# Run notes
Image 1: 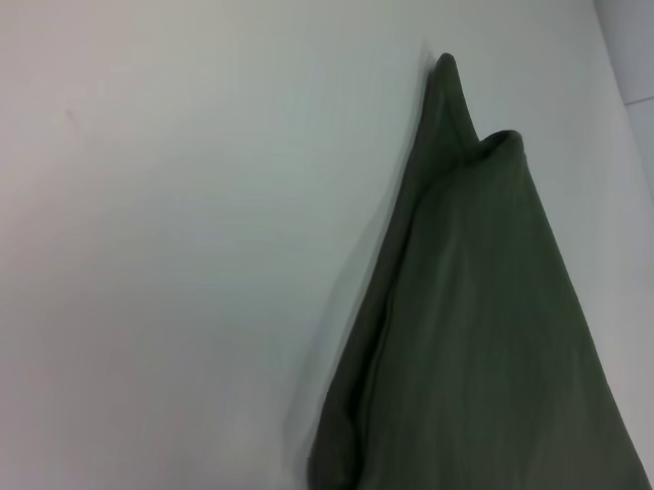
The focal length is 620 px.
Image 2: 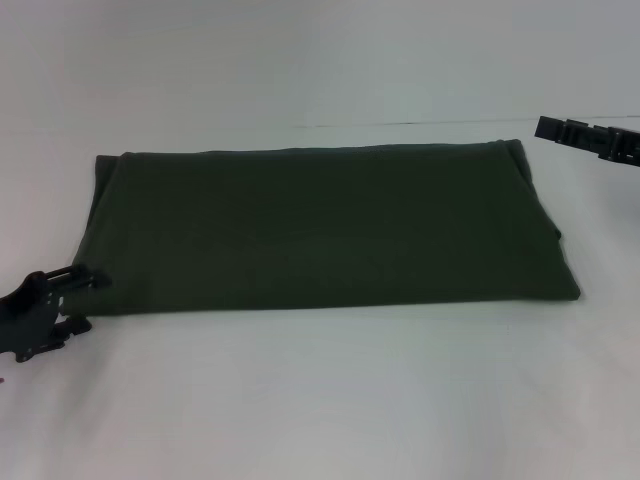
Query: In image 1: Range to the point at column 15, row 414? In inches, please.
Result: 4.7 in.
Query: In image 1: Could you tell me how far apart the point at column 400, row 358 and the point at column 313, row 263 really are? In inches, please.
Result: Straight line: 2.3 in.
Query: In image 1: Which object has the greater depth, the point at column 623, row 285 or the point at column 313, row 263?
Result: The point at column 623, row 285.
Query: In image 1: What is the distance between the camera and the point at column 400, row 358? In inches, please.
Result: The camera is 9.4 in from the point at column 400, row 358.
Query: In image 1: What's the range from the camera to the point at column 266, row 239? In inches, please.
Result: The depth is 7.5 in.
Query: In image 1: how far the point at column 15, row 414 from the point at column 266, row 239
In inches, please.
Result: Best guess: 3.5 in.
